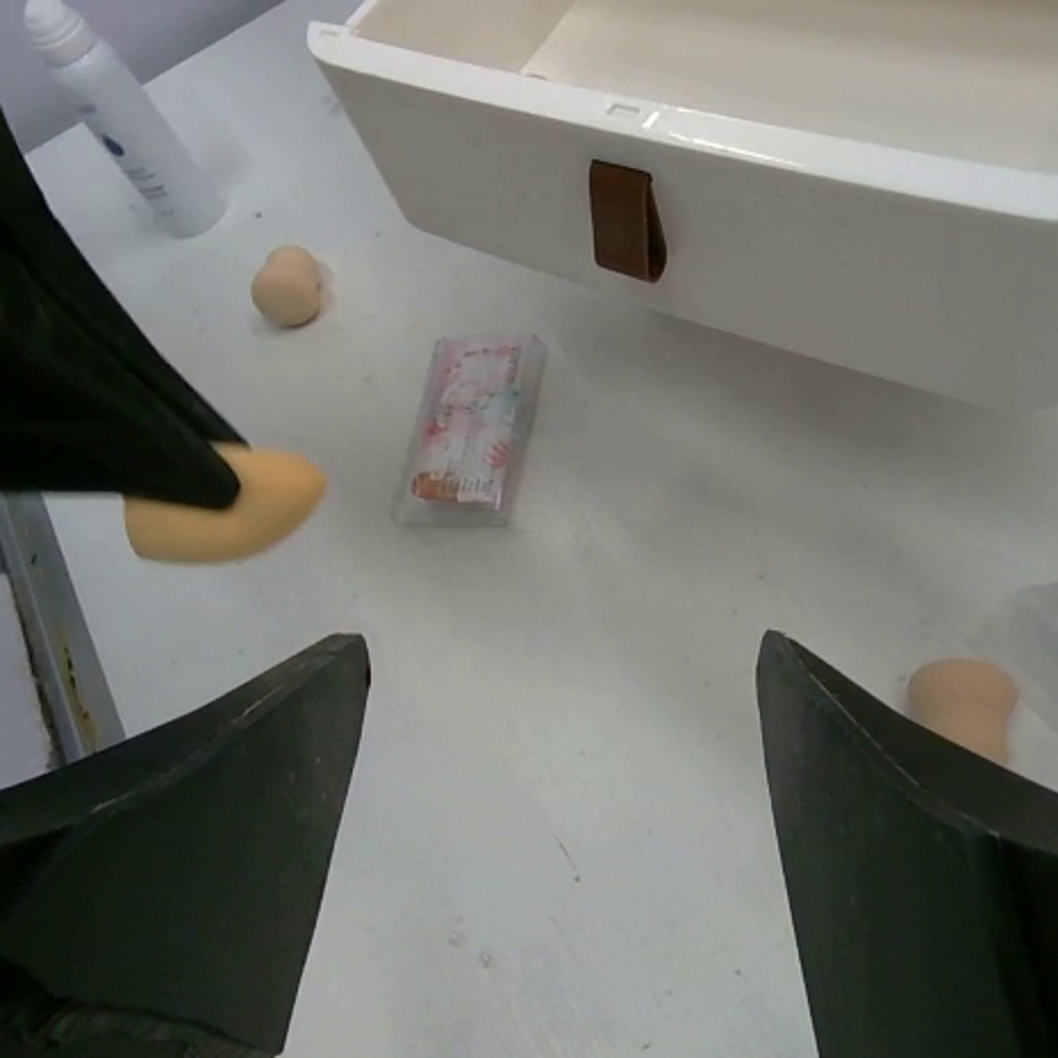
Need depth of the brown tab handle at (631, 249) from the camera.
approximately 27.0 centimetres
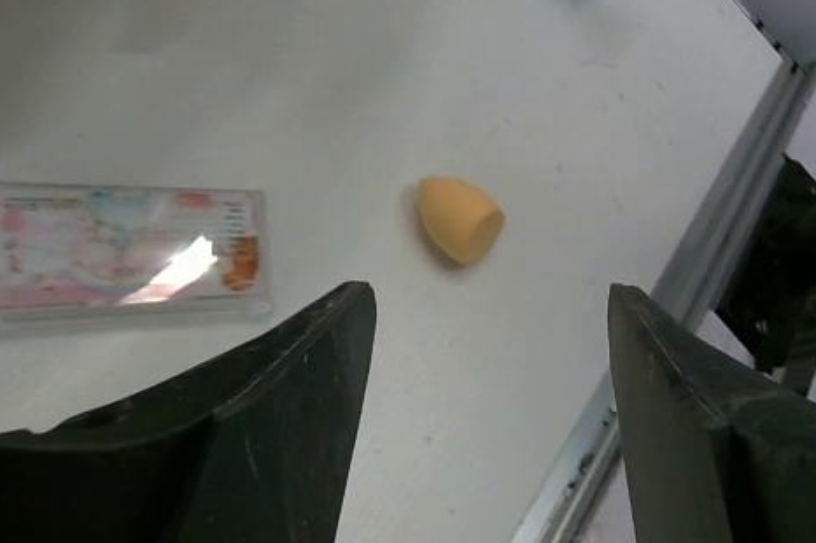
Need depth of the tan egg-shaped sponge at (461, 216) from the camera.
approximately 37.9 centimetres
